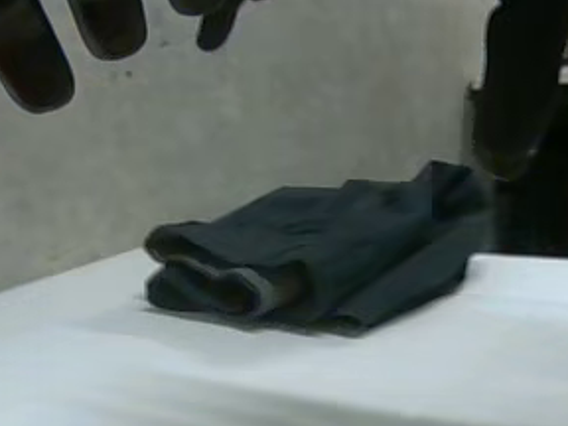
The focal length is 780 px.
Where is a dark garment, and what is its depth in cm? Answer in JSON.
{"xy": [352, 255], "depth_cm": 55.8}
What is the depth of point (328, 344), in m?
0.541
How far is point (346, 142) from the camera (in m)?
1.334
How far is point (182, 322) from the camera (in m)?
0.617
